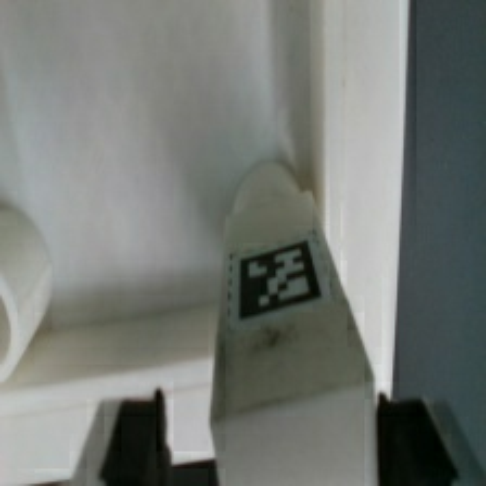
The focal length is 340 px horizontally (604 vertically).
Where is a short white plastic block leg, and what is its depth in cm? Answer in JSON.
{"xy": [293, 398], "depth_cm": 6.6}
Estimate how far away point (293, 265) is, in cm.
9.4
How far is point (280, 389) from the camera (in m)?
0.068
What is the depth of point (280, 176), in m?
0.141
